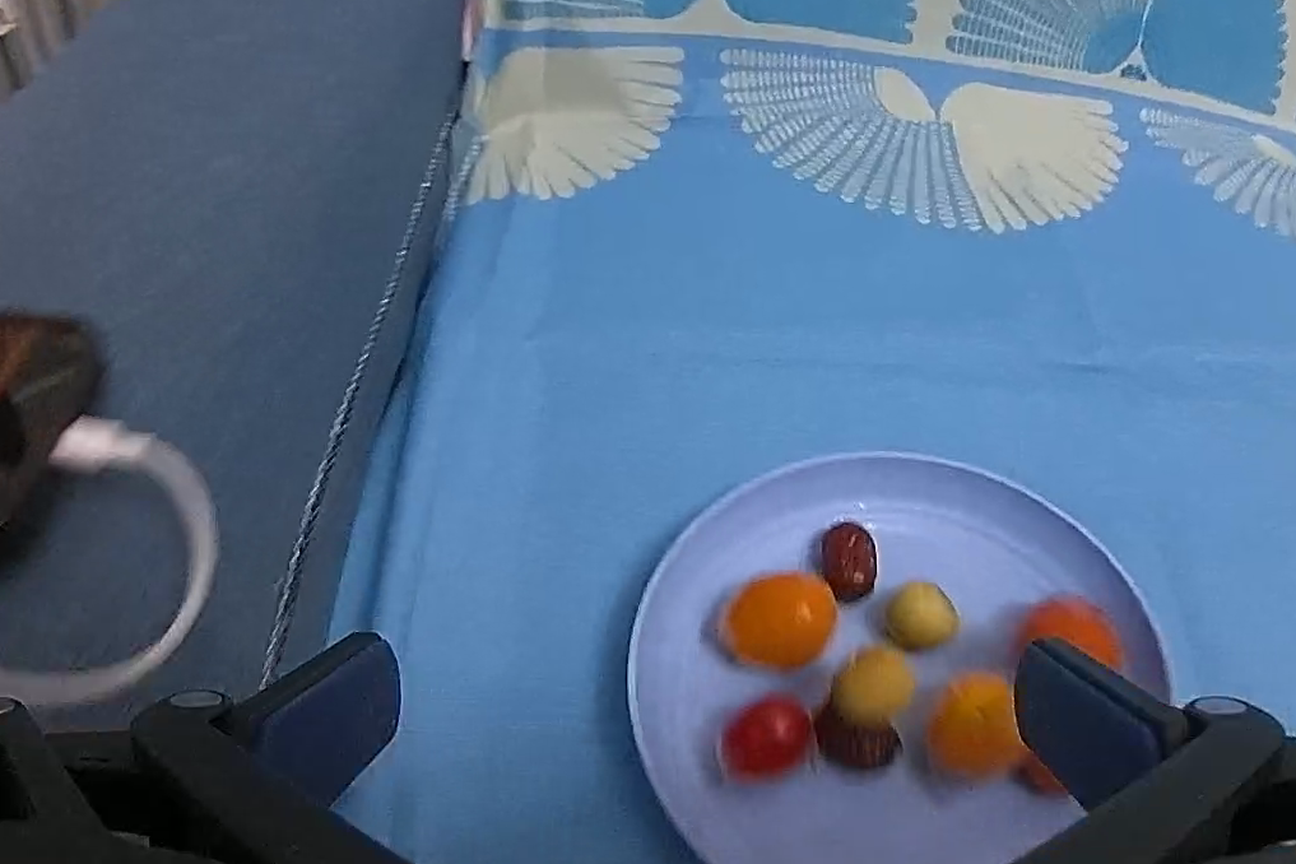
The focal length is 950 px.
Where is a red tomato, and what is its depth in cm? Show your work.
Pixel: (766, 739)
Endpoints: (720, 737), (812, 737)
Span in pixels = 812 - 720 = 92 px
Physical span ~ 3.0 cm
Depth = focal length * physical span / span in pixels = 950 * 3.0 / 92 = 31.0 cm
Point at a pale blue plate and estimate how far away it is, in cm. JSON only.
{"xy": [907, 836], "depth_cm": 29.0}
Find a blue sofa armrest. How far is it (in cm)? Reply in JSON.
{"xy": [221, 181], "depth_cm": 30.2}
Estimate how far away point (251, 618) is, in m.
0.27
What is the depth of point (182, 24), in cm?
35.6
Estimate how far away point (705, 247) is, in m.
0.50
